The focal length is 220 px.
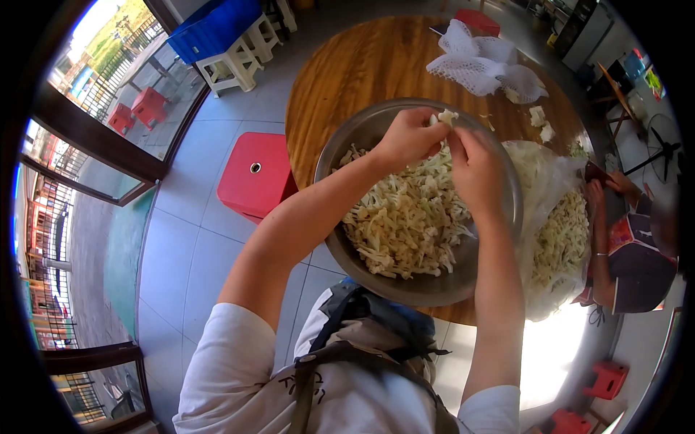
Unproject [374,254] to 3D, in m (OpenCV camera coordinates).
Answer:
(0.031, 0.045, 0.323)

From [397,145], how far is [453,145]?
78 mm

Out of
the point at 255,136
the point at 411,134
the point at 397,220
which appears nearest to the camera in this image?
the point at 411,134

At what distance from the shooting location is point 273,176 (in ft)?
2.279

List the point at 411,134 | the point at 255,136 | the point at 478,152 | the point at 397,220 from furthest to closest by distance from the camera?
the point at 255,136
the point at 397,220
the point at 411,134
the point at 478,152

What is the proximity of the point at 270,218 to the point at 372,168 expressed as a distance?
13.9cm

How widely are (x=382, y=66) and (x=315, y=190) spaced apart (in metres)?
0.477

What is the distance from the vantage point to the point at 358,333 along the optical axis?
0.416m

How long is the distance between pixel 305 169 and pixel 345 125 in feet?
0.485

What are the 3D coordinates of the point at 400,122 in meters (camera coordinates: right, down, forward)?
(0.059, -0.127, 0.253)

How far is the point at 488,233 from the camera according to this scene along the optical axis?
236 millimetres

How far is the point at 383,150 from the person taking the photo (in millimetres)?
261

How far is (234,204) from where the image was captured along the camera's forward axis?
2.194 feet

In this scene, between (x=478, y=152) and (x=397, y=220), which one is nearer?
(x=478, y=152)

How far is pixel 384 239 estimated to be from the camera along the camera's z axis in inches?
13.75

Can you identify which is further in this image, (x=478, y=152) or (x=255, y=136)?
(x=255, y=136)

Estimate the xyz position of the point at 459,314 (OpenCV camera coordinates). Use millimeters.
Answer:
(207, 177, 375)

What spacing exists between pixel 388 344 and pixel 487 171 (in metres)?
0.368

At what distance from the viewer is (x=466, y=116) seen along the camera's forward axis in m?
0.351

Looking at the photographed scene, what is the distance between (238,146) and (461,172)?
0.779 m

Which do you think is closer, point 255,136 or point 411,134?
point 411,134

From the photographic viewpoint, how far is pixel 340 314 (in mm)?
467

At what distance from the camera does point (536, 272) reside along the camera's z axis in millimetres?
336
